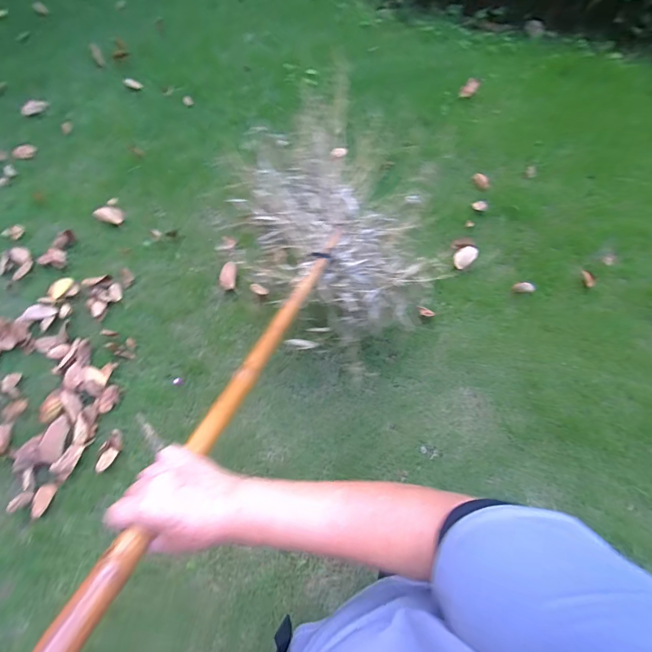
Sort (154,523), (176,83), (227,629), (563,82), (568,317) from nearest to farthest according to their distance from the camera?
(154,523) → (227,629) → (568,317) → (563,82) → (176,83)

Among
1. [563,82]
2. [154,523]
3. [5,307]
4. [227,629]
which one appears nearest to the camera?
[154,523]

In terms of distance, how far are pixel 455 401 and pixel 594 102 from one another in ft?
5.321

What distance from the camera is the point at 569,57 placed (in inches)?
76.90

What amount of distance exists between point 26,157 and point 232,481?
2.351m

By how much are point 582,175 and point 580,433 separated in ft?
3.593

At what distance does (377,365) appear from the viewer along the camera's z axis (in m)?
1.327

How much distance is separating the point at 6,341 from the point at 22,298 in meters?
0.230

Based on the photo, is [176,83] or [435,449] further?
[176,83]

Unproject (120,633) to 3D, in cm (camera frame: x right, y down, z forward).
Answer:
(-57.9, 86.4, 106.8)

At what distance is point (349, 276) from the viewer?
950mm

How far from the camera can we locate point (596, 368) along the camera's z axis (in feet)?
4.106

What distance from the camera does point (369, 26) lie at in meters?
2.215

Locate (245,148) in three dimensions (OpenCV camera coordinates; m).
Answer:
(-0.231, -0.508, 1.084)

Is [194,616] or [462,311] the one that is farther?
[462,311]

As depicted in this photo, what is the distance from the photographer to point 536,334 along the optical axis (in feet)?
4.371

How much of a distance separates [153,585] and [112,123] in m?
2.113

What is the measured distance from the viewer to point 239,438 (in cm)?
127.2

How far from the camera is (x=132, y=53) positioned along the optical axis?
88.02 inches

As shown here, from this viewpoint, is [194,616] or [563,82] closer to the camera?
[194,616]

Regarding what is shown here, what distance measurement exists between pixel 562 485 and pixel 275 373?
3.160 feet

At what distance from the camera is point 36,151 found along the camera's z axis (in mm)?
1944

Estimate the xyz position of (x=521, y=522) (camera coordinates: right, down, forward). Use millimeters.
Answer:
(125, 125, 241)
